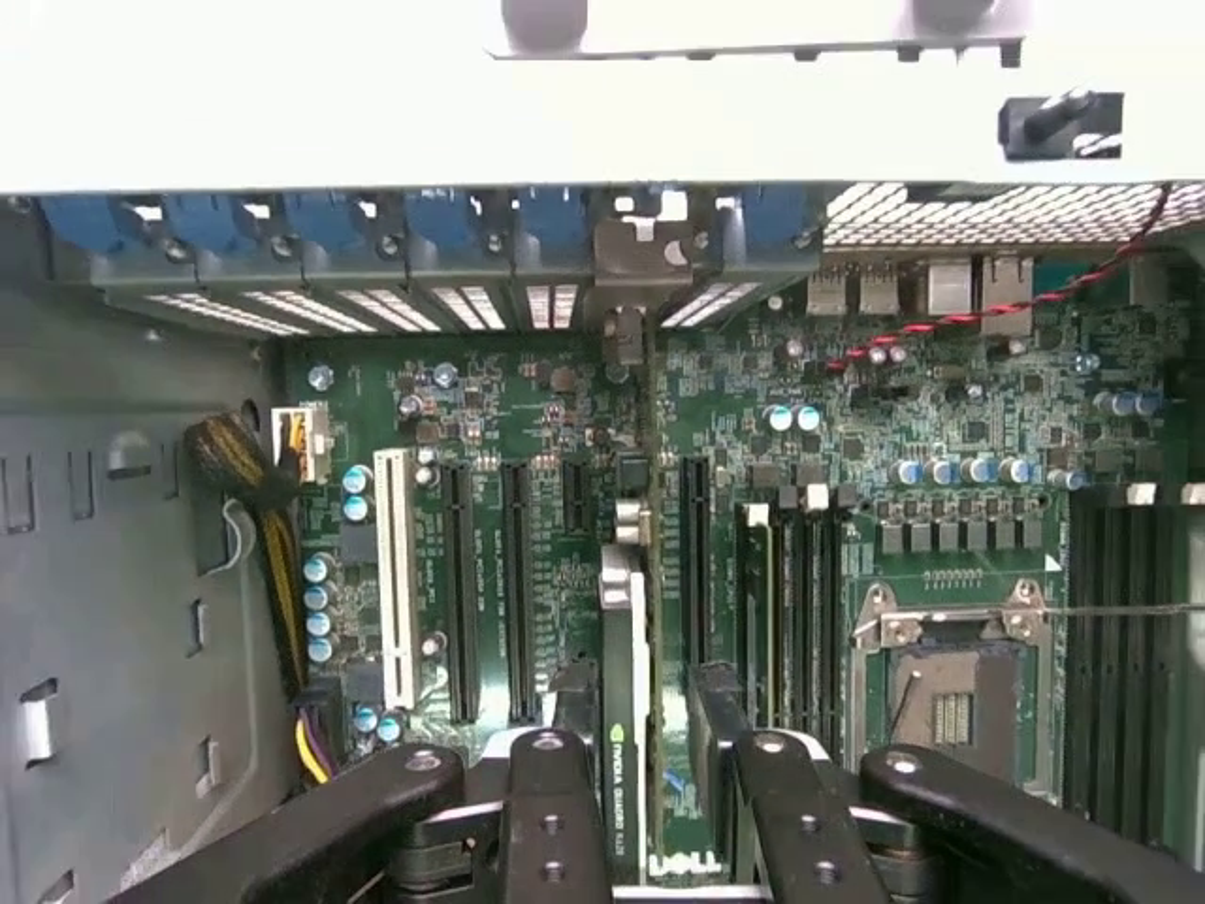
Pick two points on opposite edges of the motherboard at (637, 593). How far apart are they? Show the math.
Real span: about 27.6 cm
Edge pixels: (308, 634), (1071, 539)
Apparent span = sqrt((1071 - 308)^2 + (634 - 539)^2) = 769 px
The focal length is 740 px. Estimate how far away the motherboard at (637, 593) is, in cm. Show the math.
Distance from the camera = focal length * real span / apparent span = 740 * 27.6 / 769 = 26.6 cm
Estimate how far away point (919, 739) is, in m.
0.272
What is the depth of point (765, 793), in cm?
9.4
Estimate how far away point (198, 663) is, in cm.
19.8
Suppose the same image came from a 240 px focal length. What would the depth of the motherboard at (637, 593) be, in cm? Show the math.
Distance from the camera = focal length * real span / apparent span = 240 * 27.6 / 769 = 8.6 cm
